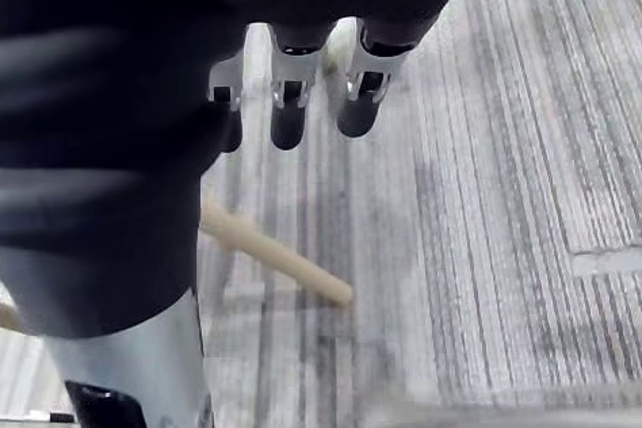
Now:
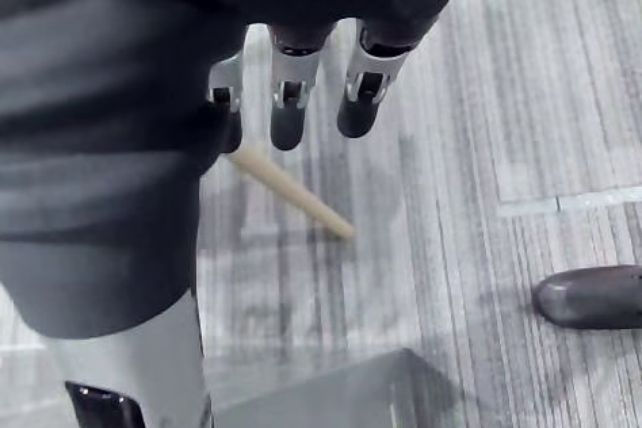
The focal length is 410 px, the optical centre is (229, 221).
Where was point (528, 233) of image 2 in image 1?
[623, 303]
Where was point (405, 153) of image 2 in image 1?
[423, 186]
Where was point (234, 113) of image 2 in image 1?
on the gripper
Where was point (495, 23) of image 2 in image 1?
[543, 7]
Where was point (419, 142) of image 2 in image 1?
[442, 171]
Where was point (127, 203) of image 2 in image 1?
on the gripper
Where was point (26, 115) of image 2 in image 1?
on the gripper
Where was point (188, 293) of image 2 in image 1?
on the gripper
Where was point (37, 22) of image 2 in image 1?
moved
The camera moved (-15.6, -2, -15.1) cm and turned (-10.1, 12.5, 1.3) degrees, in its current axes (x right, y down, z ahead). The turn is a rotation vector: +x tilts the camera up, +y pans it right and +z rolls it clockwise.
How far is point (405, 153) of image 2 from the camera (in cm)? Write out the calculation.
In image 1: (423, 186)
Lens distortion: small
Without the rotation = (423, 186) rotated by (10.1, -12.5, -1.3) degrees = (325, 113)
Shift in x = 325 - 405 = -80 px
Pixels from centre = 325 - 229 = 96 px
Depth = (focal length · move right - pixels from centre · move ahead) / shift = (410 · (-15.6) - 96 · (-15.1)) / (-80) = (-6396 - (-1449.6)) / (-80) = -4946.4 / (-80) = 61.8 cm
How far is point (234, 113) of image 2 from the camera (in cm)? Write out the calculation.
In image 1: it moves with the camera, so can't triangulate
Depth by eye ≈ 15.5 cm
